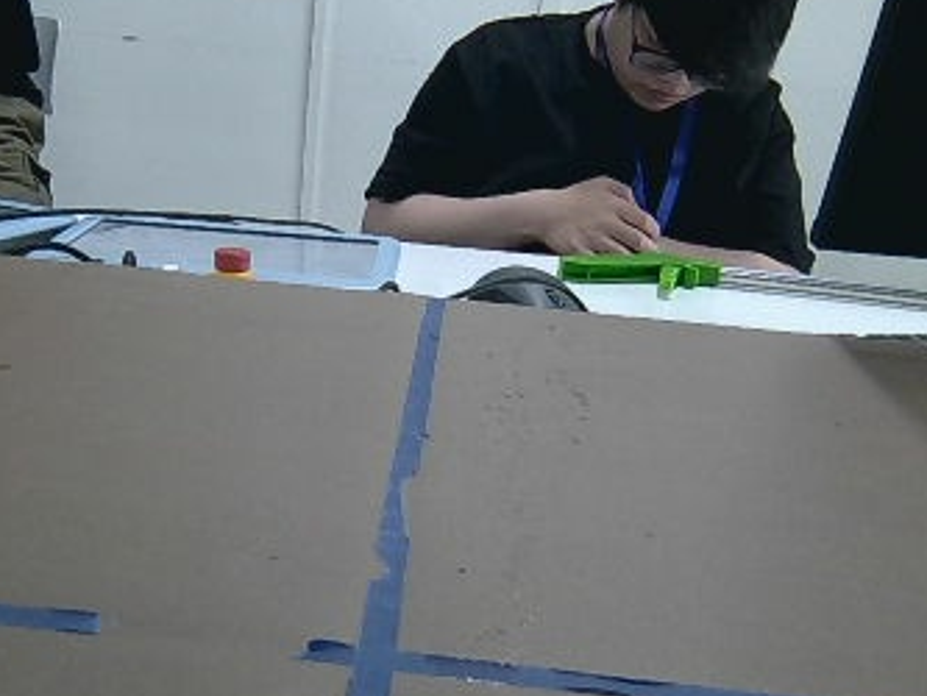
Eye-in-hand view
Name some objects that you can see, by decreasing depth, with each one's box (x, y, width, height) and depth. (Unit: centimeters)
1. green plastic object: [560, 253, 161, 45], 123.9 cm
2. black computer mouse: [454, 264, 133, 48], 109.2 cm

